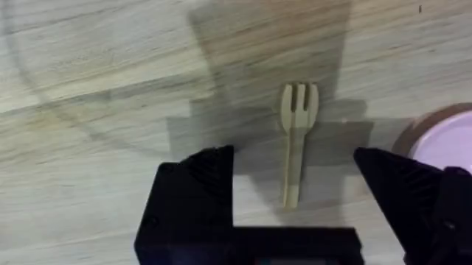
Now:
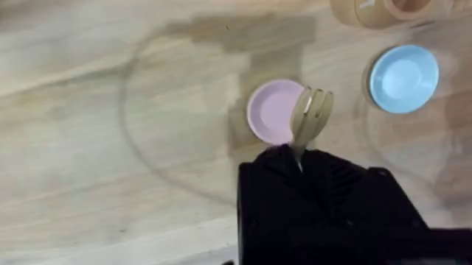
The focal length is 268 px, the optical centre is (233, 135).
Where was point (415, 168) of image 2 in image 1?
out of view
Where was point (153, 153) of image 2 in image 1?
[244, 196]
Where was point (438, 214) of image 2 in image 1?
out of view
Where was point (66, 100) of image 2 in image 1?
[112, 123]
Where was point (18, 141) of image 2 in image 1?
[39, 177]
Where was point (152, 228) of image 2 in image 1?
out of view
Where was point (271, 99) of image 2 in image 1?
[448, 134]
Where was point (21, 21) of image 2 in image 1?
out of view
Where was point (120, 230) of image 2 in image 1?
out of view
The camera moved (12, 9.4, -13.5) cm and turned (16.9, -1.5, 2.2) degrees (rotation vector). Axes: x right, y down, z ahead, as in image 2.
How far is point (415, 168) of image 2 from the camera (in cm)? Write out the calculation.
Same point in image 1: out of view, so can't triangulate
Depth by eye ≈ 35.0 cm
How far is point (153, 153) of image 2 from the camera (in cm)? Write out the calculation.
Same point in image 1: (244, 196)
Lens distortion: small
With the camera's turn undone = (244, 196) rotated by (-16.9, 1.5, -2.2) degrees = (257, 287)
Parallax in y = 287 - 153 = 134 px
Pixels from centre = 287 - 135 = 152 px
Depth = (focal length · move down - pixels from centre · move ahead) / parallax = (268 · 9.4 - 152 · (-13.5)) / 134 = (2519.2 - (-2052)) / 134 = 4571.2 / 134 = 34.1 cm
